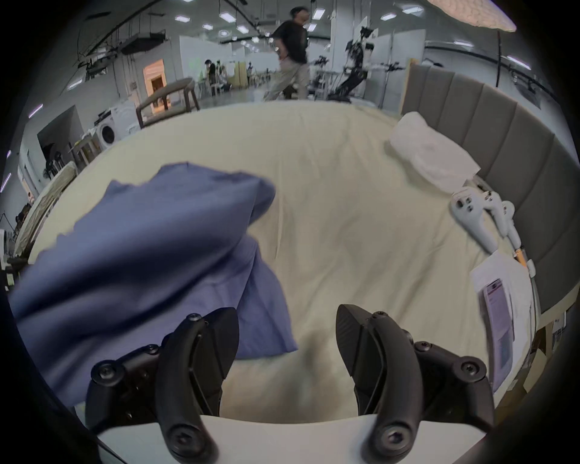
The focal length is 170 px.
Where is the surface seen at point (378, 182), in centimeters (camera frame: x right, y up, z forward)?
(14.6, 8.3, 25.1)

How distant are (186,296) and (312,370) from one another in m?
0.128

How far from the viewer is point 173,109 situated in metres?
1.106

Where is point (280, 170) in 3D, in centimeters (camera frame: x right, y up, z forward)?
(-1.6, 9.8, 26.0)

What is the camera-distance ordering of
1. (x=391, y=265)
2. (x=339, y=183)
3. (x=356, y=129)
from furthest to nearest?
1. (x=356, y=129)
2. (x=339, y=183)
3. (x=391, y=265)

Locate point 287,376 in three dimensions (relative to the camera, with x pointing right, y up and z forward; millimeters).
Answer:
(-2, -108, 100)

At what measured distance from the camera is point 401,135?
293 mm

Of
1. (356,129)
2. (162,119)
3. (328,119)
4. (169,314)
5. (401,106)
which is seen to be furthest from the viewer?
(162,119)

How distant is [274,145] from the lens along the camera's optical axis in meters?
0.320

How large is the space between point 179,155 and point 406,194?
466mm

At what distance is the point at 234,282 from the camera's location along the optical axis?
147 mm

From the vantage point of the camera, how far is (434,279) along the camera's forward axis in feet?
0.478

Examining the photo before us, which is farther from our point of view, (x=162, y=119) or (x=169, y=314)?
(x=162, y=119)

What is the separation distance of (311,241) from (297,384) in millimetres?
134

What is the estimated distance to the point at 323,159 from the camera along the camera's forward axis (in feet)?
0.941

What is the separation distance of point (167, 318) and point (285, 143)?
13.92 inches

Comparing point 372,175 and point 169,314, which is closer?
point 169,314

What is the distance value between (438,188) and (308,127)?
345 millimetres

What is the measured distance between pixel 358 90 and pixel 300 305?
4590 millimetres

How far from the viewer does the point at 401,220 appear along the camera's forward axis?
20.0 centimetres

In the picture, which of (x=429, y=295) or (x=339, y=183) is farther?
(x=339, y=183)

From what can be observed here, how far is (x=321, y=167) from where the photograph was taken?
26.9 centimetres

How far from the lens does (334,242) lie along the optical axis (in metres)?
0.177
